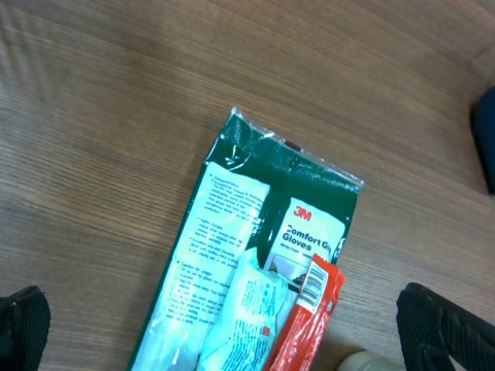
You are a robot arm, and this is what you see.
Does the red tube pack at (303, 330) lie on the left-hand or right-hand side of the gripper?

right

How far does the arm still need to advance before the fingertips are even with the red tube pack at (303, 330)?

0.084 m

